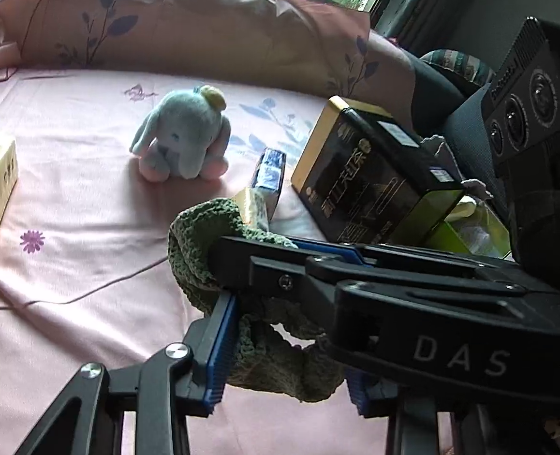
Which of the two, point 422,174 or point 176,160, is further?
point 176,160

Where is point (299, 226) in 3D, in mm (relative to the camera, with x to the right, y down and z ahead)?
(21, -1, 316)

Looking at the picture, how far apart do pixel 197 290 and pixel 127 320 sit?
101mm

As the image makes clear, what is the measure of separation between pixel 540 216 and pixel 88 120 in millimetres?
428

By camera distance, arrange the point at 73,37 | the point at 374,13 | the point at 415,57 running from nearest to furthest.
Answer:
the point at 73,37, the point at 415,57, the point at 374,13

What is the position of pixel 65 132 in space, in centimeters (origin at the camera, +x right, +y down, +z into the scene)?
(-25.9, -11.1, 27.4)

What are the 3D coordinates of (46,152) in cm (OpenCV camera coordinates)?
(-26.0, -8.0, 24.5)

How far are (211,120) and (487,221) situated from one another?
1.248 feet

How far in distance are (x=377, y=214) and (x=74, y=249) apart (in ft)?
0.856

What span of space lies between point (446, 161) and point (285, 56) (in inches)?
16.45

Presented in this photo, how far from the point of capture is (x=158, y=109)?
0.242m

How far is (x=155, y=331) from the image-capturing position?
0.186m

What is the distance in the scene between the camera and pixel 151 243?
23.5cm

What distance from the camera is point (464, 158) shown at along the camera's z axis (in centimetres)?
79.6

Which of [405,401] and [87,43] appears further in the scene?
[87,43]

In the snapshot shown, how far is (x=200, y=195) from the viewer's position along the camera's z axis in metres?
0.295

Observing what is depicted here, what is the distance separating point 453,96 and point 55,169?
1.146 m

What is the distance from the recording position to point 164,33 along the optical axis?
0.443 meters

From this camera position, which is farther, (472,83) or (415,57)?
(472,83)

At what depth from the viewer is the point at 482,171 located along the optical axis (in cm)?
74.4

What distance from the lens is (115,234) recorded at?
0.742ft

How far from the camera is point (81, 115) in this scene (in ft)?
0.996

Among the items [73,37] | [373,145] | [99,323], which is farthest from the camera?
[73,37]
